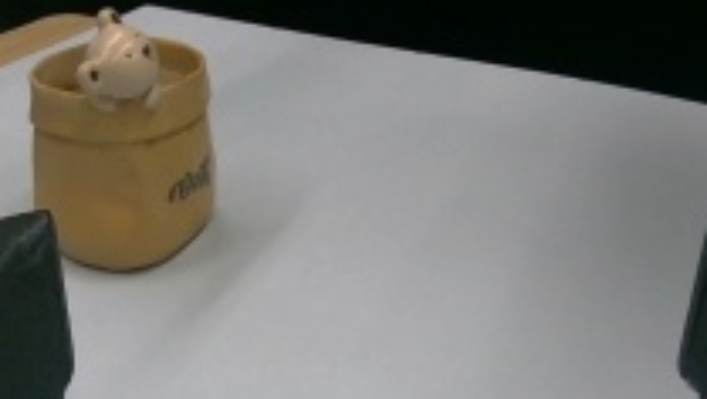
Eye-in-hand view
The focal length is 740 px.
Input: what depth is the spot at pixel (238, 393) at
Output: Approximately 25.6 cm
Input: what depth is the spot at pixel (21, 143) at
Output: Approximately 42.1 cm
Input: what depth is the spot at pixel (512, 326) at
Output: Approximately 30.4 cm
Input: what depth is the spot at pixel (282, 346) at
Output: Approximately 28.2 cm
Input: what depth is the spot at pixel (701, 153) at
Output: Approximately 47.7 cm
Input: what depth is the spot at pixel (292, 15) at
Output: Approximately 97.8 cm
